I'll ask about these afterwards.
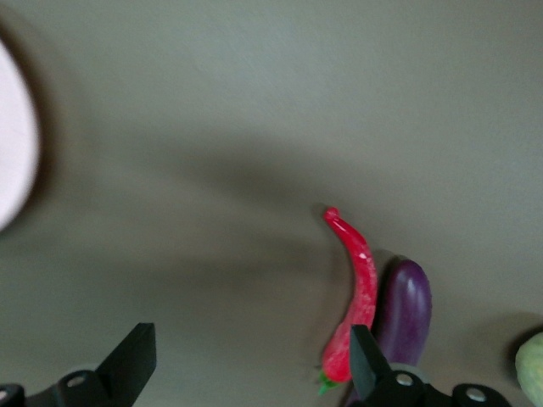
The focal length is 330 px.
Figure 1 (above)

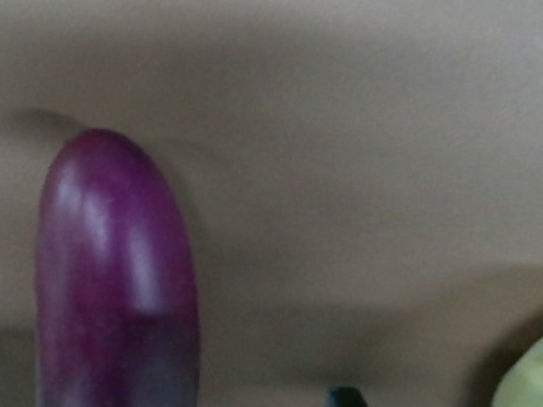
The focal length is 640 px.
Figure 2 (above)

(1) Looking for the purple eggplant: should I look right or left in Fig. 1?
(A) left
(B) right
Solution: B
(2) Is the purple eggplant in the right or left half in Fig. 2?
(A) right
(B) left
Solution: B
